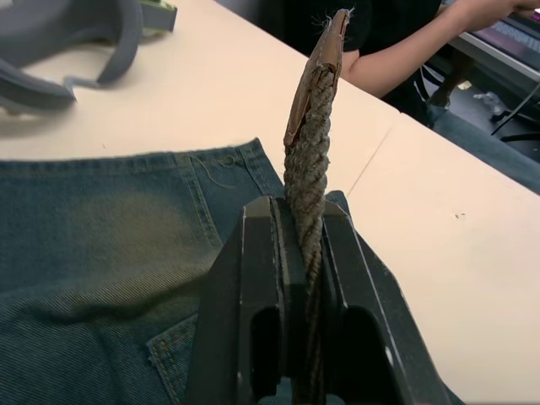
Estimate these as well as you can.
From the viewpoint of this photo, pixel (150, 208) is 29.3 centimeters away.
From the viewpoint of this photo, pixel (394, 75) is 67.1 centimeters away.
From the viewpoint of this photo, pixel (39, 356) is 18.6 centimeters away.
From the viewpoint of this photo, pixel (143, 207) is 29.2 centimeters away.
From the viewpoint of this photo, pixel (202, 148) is 37.9 centimeters away.
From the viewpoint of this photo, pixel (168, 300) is 22.4 centimeters away.
